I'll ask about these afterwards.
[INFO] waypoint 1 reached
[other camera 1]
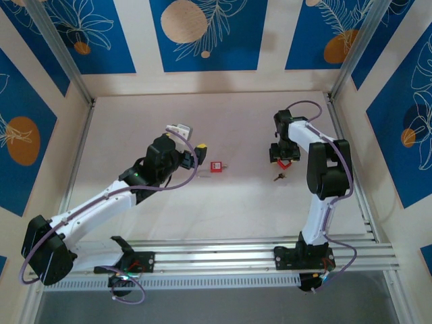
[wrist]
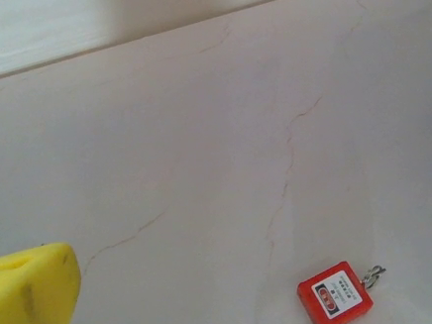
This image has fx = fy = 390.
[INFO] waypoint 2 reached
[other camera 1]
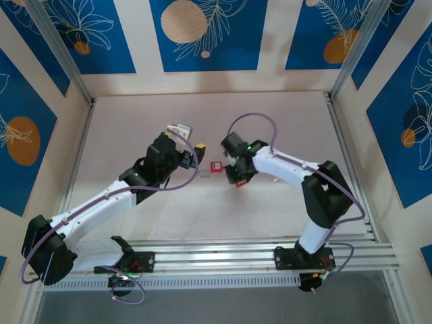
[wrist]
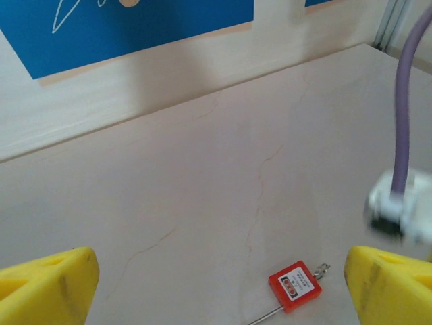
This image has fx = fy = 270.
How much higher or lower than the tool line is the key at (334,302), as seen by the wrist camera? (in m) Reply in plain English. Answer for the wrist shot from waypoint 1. The up/down move of the end effector in its own frame that lines it up with the key at (334,302) is 0.180 m down.
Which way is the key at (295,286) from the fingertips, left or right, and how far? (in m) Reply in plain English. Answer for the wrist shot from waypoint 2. The horizontal offset in the image from the tool tip to the key at (295,286) is 0.084 m right.
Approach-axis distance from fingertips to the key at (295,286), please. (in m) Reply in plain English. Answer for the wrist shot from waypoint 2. Ignoring sideways offset, the key at (295,286) is ahead of the fingertips along the gripper's pointing direction by 0.133 m.
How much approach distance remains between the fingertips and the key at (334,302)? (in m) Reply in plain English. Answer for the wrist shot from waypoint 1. The forward offset of the key at (334,302) from the gripper's fingertips along the gripper's pointing direction is 0.135 m.
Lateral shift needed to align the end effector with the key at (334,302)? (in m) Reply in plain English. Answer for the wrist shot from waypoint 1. The left/right displacement of the key at (334,302) relative to the tool tip is 0.059 m right.
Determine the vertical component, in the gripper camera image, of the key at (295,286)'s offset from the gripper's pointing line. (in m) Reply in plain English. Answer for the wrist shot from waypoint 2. In the gripper's frame, the key at (295,286) sits relative to its pointing line, up or down, at 0.176 m down.
